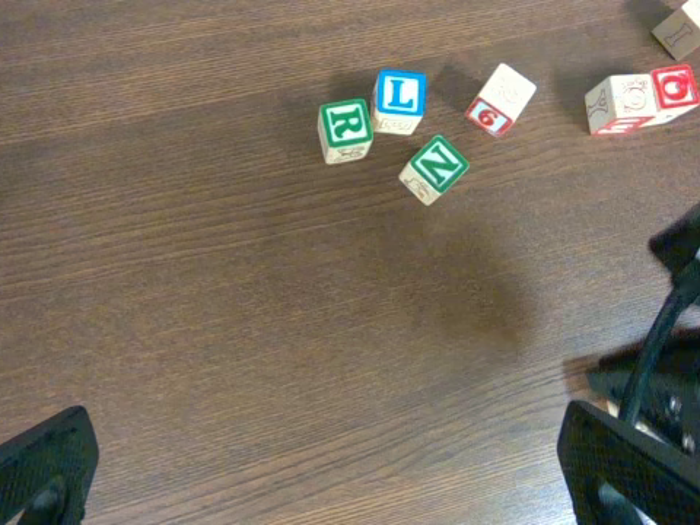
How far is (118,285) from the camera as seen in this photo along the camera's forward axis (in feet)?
0.999

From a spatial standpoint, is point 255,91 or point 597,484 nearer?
point 597,484

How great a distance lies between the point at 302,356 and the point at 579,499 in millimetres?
234

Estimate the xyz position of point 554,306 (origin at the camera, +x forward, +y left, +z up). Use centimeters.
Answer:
(33.6, -14.3, -3.1)

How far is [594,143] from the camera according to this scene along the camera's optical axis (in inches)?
14.08

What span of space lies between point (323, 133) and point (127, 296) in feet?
0.549

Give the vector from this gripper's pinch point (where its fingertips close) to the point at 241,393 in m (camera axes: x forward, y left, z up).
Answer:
(0.209, 0.066, -0.051)

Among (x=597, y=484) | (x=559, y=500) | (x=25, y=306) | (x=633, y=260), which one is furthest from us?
(x=633, y=260)

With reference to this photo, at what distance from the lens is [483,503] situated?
31.1 centimetres

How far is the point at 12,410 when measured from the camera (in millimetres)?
286

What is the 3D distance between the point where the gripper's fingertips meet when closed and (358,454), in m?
0.230

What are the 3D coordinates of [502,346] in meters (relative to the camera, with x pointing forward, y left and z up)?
(0.327, -0.104, -0.057)

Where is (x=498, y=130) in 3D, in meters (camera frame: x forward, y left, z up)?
(0.340, -0.105, 0.094)

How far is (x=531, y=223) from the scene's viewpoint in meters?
0.343

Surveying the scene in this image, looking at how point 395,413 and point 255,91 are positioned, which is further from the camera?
point 255,91

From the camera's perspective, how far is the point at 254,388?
1.000 feet

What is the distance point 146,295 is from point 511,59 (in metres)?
0.314

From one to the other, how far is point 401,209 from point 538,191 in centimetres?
10.2

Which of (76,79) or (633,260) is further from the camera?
(633,260)

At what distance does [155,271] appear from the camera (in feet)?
1.012

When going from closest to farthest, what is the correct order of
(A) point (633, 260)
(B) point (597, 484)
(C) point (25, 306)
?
(B) point (597, 484) → (C) point (25, 306) → (A) point (633, 260)

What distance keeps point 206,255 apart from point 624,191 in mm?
305

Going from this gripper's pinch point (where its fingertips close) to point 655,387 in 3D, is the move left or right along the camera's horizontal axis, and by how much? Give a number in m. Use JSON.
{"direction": "right", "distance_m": 0.152}

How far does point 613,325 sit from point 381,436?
0.181m

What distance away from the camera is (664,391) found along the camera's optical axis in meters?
0.228

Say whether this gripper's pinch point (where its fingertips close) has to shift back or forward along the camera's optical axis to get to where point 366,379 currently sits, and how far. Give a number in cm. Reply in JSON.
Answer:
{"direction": "forward", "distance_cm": 21.9}

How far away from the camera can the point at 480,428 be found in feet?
1.042
